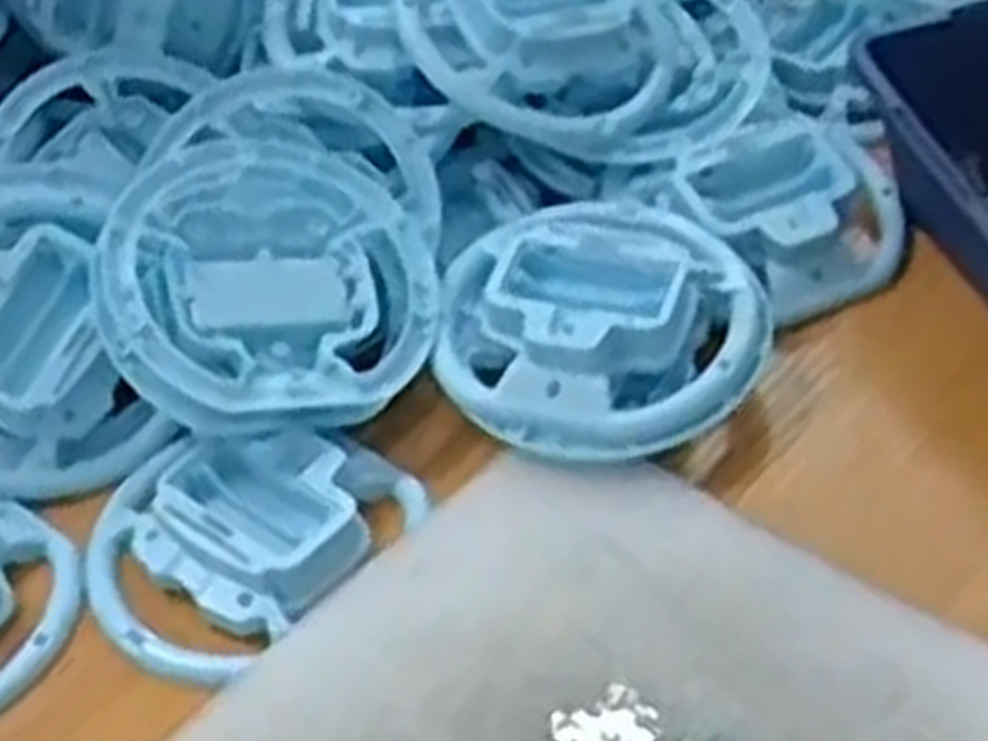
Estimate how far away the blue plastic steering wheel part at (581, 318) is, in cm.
57.0
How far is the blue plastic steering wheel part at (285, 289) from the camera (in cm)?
56.8
